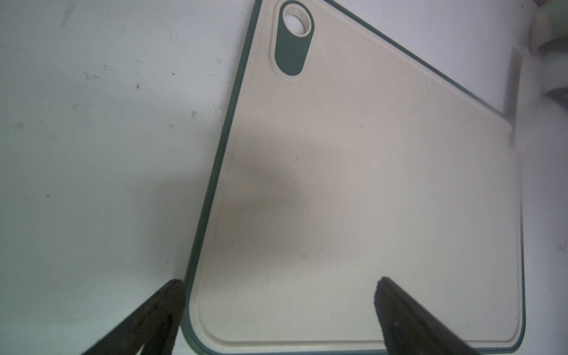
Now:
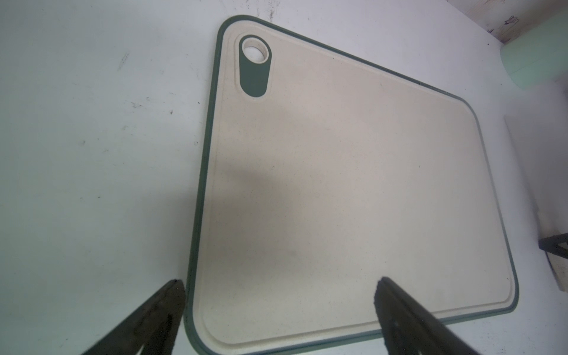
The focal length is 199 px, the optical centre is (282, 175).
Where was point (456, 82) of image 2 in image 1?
[482, 54]
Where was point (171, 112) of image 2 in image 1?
[137, 85]
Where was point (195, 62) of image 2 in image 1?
[167, 18]
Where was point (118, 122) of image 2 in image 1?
[65, 98]
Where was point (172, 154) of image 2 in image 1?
[140, 141]
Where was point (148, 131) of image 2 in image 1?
[107, 111]
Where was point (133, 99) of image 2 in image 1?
[85, 67]
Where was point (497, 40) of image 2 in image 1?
[533, 2]
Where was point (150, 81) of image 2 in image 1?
[106, 43]
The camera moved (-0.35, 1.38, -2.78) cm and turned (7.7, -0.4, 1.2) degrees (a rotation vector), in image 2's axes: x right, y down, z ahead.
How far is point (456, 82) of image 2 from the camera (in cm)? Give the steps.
Match in image 1: (482, 54)
Lens distortion: small, but non-square pixels can throw off triangulation
Estimated depth ~ 33.6 cm
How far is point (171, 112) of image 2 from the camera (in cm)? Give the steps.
Match in image 1: (137, 85)
Lens distortion: small, but non-square pixels can throw off triangulation
Estimated depth ~ 16.3 cm
